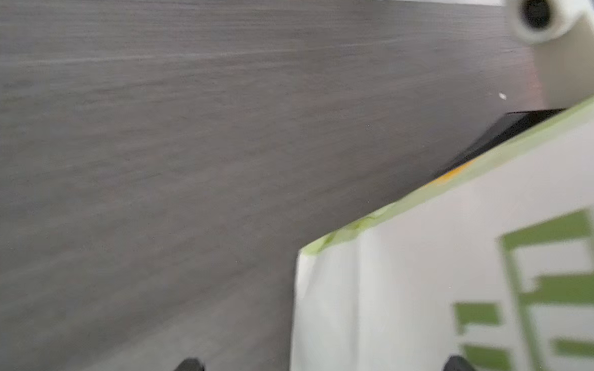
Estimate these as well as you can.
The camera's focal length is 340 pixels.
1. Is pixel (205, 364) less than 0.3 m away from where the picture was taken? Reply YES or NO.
YES.
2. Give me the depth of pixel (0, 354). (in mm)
Approximately 128 mm.
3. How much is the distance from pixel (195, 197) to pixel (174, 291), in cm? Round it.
Approximately 4 cm.
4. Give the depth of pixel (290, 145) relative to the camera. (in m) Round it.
Approximately 0.21 m.
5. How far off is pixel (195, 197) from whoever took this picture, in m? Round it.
Approximately 0.17 m.
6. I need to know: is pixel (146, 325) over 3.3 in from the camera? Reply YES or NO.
YES.
